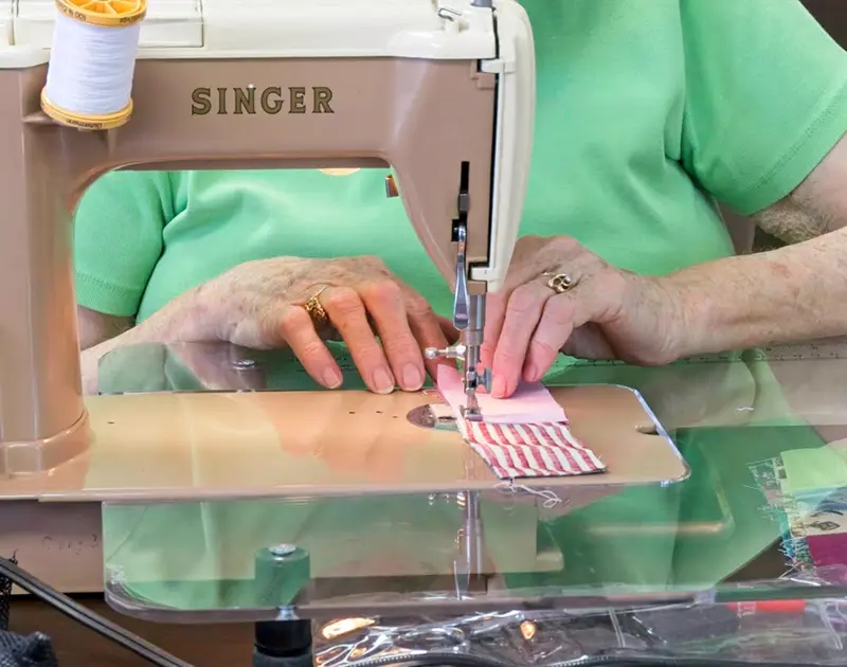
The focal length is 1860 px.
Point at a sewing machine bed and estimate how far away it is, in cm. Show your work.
Pixel: (323, 449)
Edges: (0, 486), (672, 444)
Size in pixels = √((672 − 0)² + (486 − 444)²) = 673 px
Physical size ≈ 32.9 cm
Depth = focal length × physical size ÷ size in pixels = 1860 × 32.9 ÷ 673 = 90.9 cm
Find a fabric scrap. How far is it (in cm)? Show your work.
Pixel: (519, 432)
Edges: (438, 388), (604, 470)
Size in pixels = √((604 − 438)² + (470 − 388)²) = 185 px
Physical size ≈ 9.1 cm
Depth = focal length × physical size ÷ size in pixels = 1860 × 9.1 ÷ 185 = 91.5 cm
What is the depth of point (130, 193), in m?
1.16
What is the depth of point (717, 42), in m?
1.17
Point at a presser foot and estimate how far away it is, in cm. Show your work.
Pixel: (469, 376)
Edges: (452, 345), (482, 419)
Size in pixels = √((482 − 452)² + (419 − 345)²) = 80 px
Physical size ≈ 4.0 cm
Depth = focal length × physical size ÷ size in pixels = 1860 × 4.0 ÷ 80 = 93.0 cm
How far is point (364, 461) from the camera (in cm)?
89.3
